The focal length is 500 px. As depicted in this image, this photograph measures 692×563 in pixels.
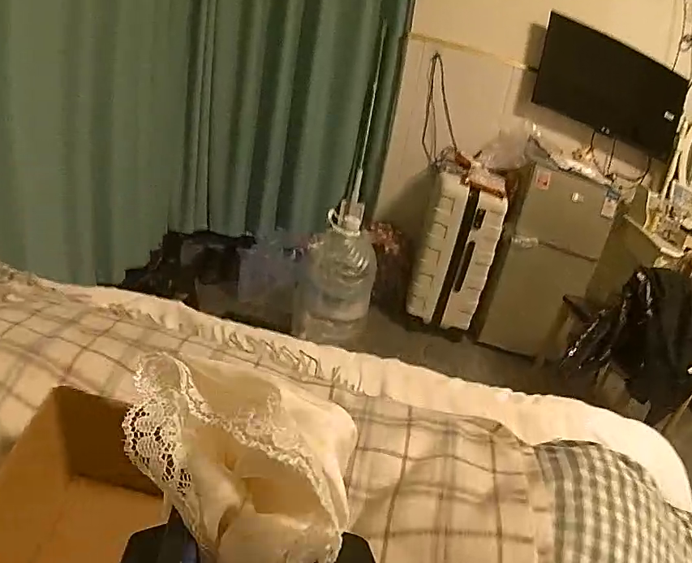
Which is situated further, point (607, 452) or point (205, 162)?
point (205, 162)

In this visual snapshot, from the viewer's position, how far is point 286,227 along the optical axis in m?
2.412

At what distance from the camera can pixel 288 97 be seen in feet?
7.181

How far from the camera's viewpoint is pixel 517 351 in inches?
81.16

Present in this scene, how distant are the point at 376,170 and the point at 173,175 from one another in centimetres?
93.5

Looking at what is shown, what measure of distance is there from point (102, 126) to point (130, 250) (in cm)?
58.4

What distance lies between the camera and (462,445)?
19.23 inches

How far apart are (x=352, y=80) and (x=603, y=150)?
1178 millimetres

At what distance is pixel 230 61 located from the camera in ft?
6.949

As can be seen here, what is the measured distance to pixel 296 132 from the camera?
7.370ft

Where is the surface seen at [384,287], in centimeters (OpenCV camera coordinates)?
(16.3, 2.2, 214.4)

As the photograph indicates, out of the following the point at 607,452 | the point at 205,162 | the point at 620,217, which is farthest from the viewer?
the point at 205,162

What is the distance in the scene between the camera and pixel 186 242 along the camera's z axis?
90.07 inches

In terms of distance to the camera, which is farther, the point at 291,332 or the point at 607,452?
the point at 291,332

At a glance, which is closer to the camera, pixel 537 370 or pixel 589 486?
pixel 589 486

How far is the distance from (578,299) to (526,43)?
1.111m

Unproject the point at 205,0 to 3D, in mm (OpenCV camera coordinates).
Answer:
(-550, -1286, 1936)

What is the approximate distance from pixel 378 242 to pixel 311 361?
1374mm

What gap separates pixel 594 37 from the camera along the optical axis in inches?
70.61

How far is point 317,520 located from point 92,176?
66.25 inches

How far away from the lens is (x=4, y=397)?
0.374m

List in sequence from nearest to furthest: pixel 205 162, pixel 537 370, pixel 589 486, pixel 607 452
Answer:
pixel 589 486 → pixel 607 452 → pixel 537 370 → pixel 205 162

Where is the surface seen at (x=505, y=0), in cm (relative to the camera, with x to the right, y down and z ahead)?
(74.4, -122.9, 186.3)
